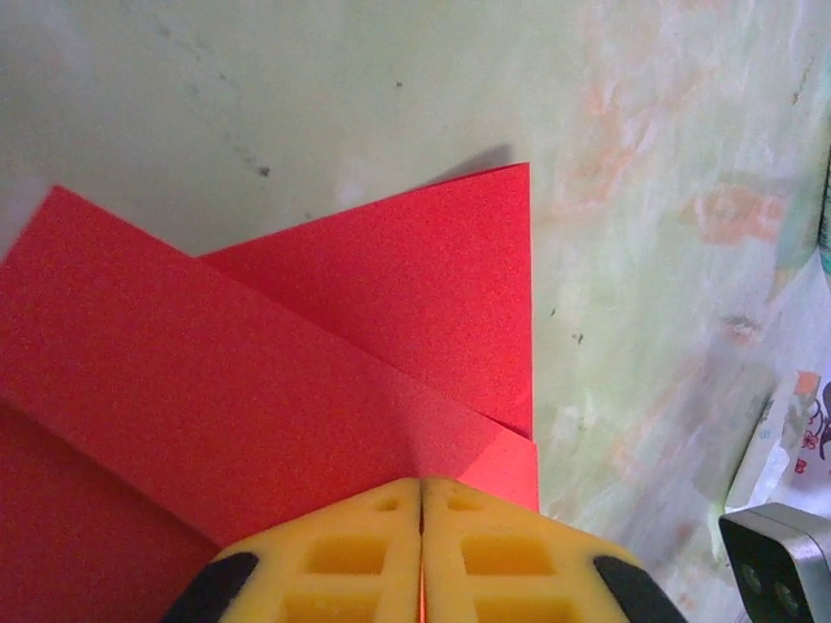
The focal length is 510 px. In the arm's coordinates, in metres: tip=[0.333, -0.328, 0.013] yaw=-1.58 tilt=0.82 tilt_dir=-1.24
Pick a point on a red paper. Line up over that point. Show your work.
Red paper: at (417, 275)
Where the gripper would land: (421, 470)
Error right in the picture ≈ -0.004 m
Error up in the picture ≈ 0.038 m
Picture right, in the arm's axes = (cos(yaw), sin(yaw)) = (cos(-1.58), sin(-1.58)) = (-0.009, -1.000)
Picture up, in the arm's axes = (-sin(yaw), cos(yaw)) = (1.000, -0.009)
Move = error right · picture right + error up · picture up = -0.004 · (-0.009, -1.000) + 0.038 · (1.000, -0.009) = (0.038, 0.004) m
New position = tip + move = (0.333, -0.328) + (0.038, 0.004) = (0.371, -0.324) m
Distance to move = √(0.038² + 0.004²) = 0.038 m
Lined up already (within 0.02 m)? 0.038 ≥ 0.02, so no
